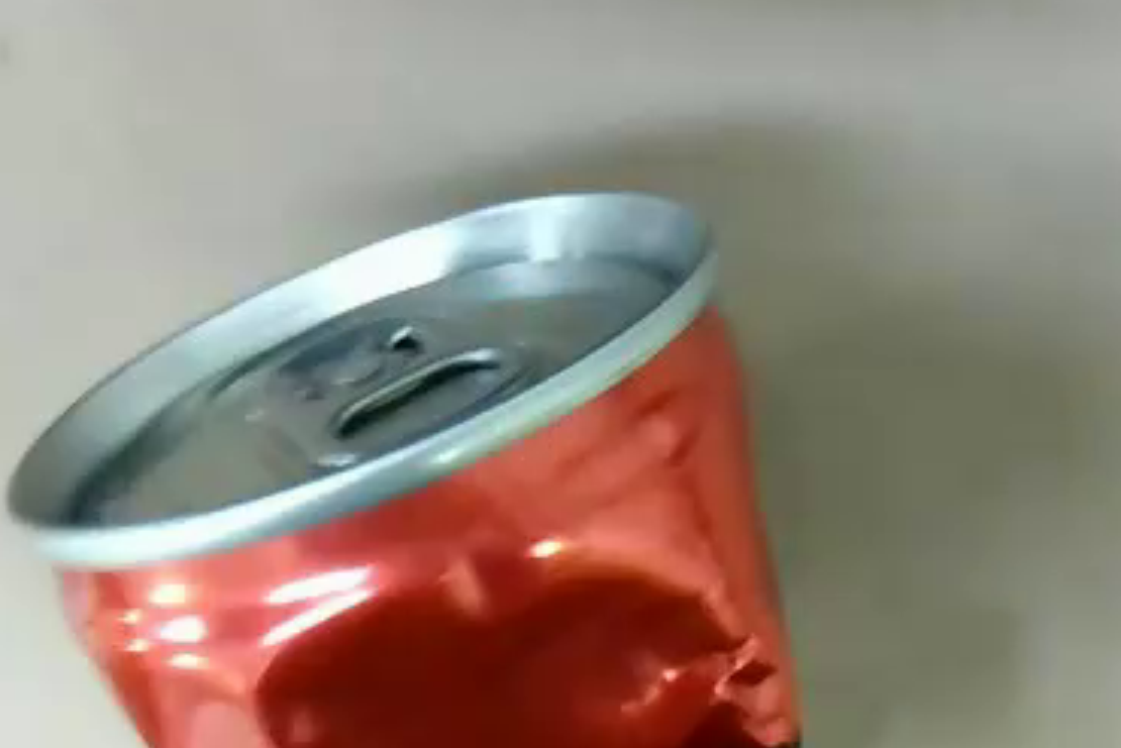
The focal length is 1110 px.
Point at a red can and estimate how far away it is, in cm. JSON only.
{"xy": [407, 552], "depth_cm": 8.8}
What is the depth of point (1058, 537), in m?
0.151
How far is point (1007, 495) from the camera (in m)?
0.151
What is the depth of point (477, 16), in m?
0.144
